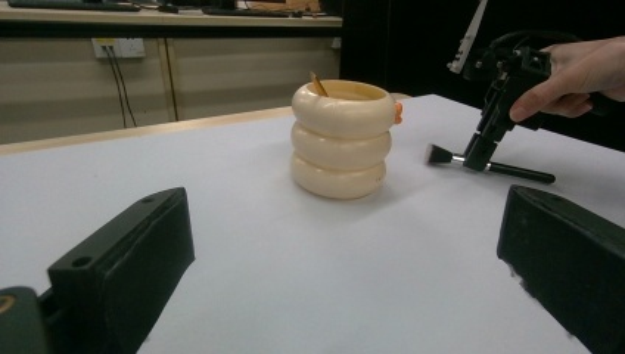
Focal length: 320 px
Query: Is the distance from the camera to the point at (x=454, y=186) greater than the distance to the point at (x=180, y=112)? (yes/no)
Result: No
Query: Tell me how far into the scene the point at (x=239, y=279) sits, measured from the camera. I need it in m.
Result: Close to 0.223m.
Query: Along the viewing direction, how far away is the point at (x=593, y=275)? I need it in m.
Result: Maybe 0.067m.
Query: how far the point at (x=498, y=134) from the point at (x=233, y=227)
I need it in m.
Result: Looks like 0.297m.
Query: What is the direct line distance between the point at (x=239, y=279) and the point at (x=180, y=112)? I need it in m.
Result: Around 1.483m.
Query: I'd like to know which is nearer the camera: the point at (x=498, y=134) or the point at (x=233, y=227).
Result: The point at (x=233, y=227) sits closer.
